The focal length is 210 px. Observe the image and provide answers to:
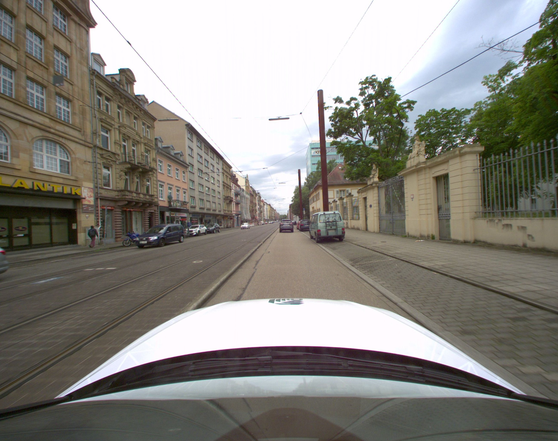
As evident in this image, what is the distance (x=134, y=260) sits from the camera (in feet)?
28.3

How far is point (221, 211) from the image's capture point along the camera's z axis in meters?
54.0

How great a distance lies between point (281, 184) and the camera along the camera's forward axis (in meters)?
48.6

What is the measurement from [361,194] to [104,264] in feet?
63.1

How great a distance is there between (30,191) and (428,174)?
78.3 feet

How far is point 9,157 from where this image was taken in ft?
41.9

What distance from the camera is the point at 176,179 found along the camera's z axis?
32.0 meters

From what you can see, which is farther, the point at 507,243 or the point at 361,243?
the point at 361,243

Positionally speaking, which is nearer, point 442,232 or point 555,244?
point 555,244

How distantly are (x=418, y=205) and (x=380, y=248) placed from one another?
13.5ft

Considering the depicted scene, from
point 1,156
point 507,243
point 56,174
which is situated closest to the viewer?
point 507,243

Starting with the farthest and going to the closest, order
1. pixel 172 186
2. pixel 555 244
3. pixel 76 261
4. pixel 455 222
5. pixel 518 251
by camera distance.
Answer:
pixel 172 186 > pixel 76 261 > pixel 455 222 > pixel 518 251 > pixel 555 244

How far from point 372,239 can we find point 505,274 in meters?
8.31

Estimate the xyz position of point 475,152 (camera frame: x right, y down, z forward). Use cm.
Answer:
(783, -267, 847)

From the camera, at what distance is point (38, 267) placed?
8.78 meters

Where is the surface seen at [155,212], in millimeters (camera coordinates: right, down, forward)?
(-16086, -795, 26379)

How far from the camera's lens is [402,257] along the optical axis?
7101mm

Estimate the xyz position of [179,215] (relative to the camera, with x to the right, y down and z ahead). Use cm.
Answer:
(-1615, -67, 3272)

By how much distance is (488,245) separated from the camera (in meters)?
7.81

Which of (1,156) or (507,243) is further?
(1,156)

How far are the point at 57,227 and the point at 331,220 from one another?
67.4 ft

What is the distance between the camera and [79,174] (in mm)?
16785

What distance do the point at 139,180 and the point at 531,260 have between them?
29.7 meters
